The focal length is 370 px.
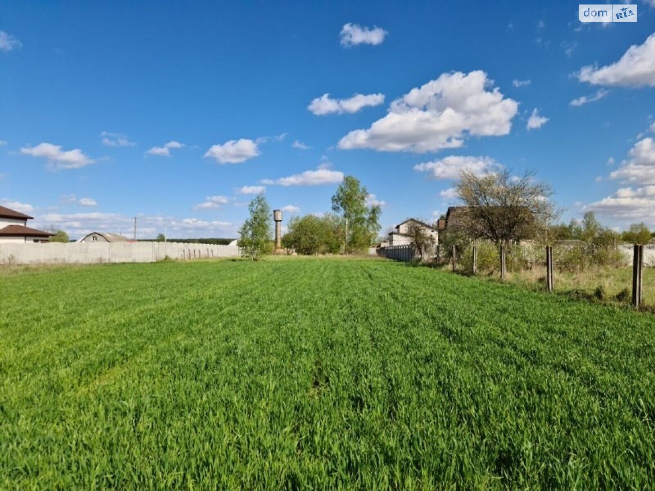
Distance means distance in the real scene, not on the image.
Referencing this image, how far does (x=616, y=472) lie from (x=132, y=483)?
128 inches

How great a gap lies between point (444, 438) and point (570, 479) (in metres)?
0.86

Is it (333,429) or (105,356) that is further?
(105,356)

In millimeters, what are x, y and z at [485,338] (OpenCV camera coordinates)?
(2788, 1638, 6613)

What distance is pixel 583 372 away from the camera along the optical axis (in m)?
4.59

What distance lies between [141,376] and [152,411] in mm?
1440

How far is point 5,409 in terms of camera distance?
12.4 ft

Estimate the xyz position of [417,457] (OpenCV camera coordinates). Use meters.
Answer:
(0.67, 1.58, 2.78)

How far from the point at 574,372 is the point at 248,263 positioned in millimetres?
38932

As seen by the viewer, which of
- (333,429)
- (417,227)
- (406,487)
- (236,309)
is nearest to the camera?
(406,487)

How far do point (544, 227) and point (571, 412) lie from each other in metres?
29.8

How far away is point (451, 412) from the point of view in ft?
11.6

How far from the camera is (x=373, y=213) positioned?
7675 centimetres

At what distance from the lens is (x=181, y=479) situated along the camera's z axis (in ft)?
8.24

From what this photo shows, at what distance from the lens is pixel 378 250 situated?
77.1 meters

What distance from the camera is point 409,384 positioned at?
4258 mm

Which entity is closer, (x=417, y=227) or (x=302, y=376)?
(x=302, y=376)

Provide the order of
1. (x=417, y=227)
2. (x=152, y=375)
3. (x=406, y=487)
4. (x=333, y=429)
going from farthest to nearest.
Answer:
1. (x=417, y=227)
2. (x=152, y=375)
3. (x=333, y=429)
4. (x=406, y=487)

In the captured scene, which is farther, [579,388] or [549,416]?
[579,388]

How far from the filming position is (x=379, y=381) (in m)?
4.36

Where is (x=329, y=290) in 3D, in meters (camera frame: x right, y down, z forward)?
(0.09, 1.80, 15.02)

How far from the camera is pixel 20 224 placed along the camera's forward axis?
2056 inches

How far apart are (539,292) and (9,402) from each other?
1435cm
